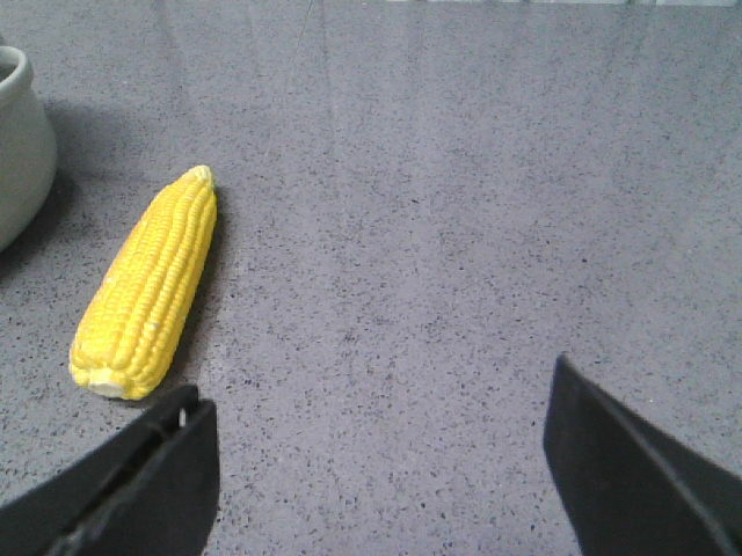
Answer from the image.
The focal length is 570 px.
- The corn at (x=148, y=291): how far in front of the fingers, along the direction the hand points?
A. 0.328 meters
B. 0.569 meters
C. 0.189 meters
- C. 0.189 meters
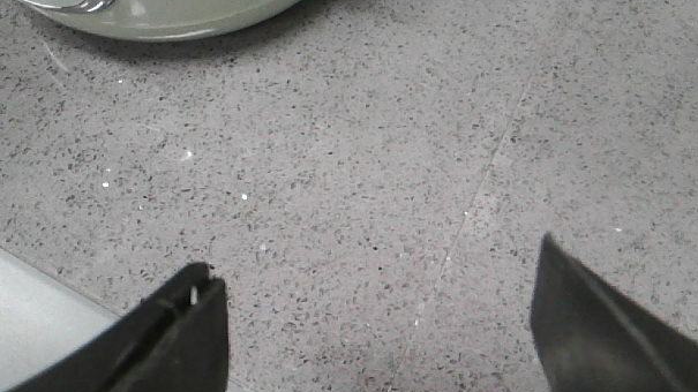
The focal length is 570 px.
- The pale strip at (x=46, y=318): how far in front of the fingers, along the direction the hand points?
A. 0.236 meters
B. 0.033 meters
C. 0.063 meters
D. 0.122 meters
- D. 0.122 meters
